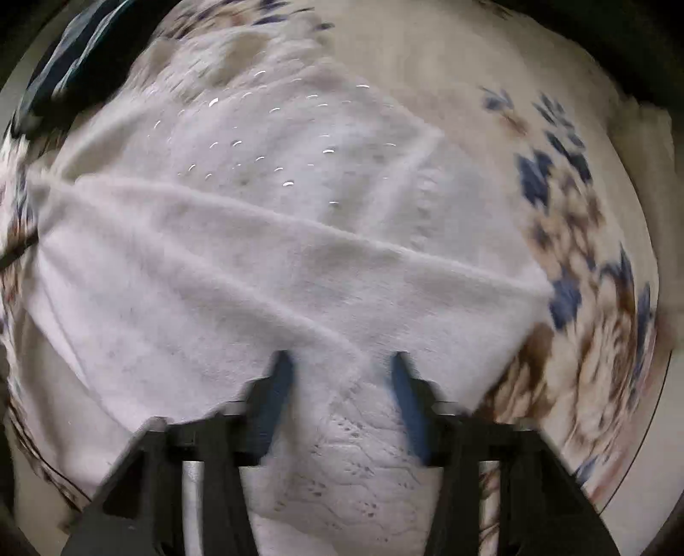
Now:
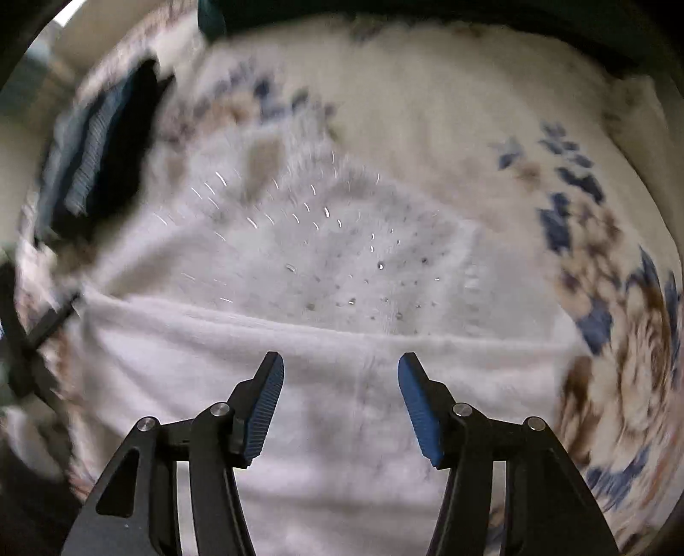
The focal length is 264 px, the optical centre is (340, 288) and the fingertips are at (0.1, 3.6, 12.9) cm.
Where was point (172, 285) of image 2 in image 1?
[122, 159]
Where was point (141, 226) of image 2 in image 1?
[111, 106]
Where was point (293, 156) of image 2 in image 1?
[274, 51]
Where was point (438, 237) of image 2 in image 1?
[398, 138]
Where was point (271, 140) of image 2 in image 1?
[258, 35]
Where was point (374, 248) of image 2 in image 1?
[327, 136]
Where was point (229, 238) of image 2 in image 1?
[188, 115]
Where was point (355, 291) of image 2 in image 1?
[295, 174]
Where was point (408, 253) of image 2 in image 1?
[362, 147]
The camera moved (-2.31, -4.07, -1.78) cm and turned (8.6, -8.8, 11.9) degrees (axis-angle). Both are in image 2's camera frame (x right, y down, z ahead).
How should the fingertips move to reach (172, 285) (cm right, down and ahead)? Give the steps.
Same point in image 1: (122, 159)
Lens distortion: too large to triangulate
Estimated depth ≈ 18.9 cm
Right of the camera ≈ -14.2 cm
Down from the camera ≈ -0.2 cm
From the fingertips = (right, down, depth) - fingertips = (-14.2, -0.2, 18.9) - (0.1, 3.6, 12.9) = (-14.3, -3.8, 6.0) cm
Would the fingertips close on that exact spot? no
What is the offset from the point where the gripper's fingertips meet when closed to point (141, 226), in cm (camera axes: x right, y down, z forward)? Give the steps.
Same point in image 1: (111, 106)
Lens distortion: too large to triangulate
Estimated depth ≈ 20.3 cm
Right of the camera ≈ -20.0 cm
Down from the camera ≈ -6.2 cm
From the fingertips = (right, down, depth) - fingertips = (-20.0, -6.2, 20.3) - (0.1, 3.6, 12.9) = (-20.1, -9.8, 7.4) cm
Would the fingertips close on that exact spot? no
